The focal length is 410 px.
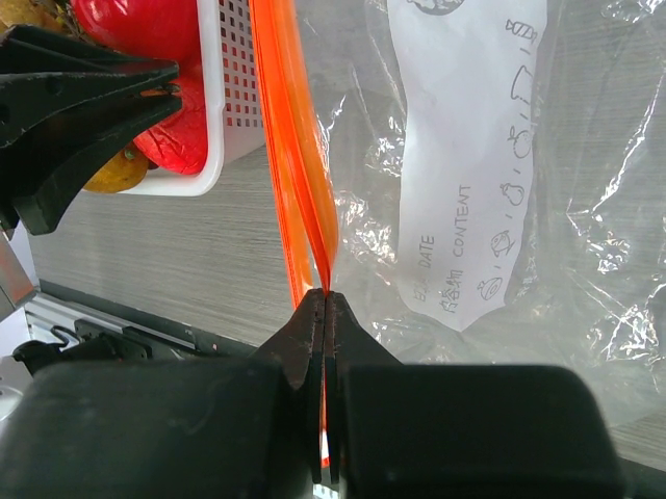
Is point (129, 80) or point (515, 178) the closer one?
point (129, 80)

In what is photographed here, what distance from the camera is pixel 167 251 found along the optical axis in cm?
51.1

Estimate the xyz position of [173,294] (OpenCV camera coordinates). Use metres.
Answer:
(-0.209, 0.059, 0.526)

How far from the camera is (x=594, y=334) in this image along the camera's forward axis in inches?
10.97

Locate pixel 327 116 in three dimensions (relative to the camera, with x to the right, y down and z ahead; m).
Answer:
(-0.006, -0.114, 0.349)

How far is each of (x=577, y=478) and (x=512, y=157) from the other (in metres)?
0.289

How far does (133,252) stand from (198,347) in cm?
15.8

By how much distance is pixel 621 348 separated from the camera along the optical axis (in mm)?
272

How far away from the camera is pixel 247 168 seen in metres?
0.410

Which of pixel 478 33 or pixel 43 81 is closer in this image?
pixel 43 81

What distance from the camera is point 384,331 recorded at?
0.369m

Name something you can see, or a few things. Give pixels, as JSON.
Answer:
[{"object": "orange zipper", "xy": [283, 125]}]

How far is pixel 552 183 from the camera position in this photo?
272mm

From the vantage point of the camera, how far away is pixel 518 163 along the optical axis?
284mm

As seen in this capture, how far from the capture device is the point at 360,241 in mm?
358

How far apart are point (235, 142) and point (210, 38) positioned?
0.074 m

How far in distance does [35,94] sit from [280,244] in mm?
255

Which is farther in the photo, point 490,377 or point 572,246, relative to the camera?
point 572,246
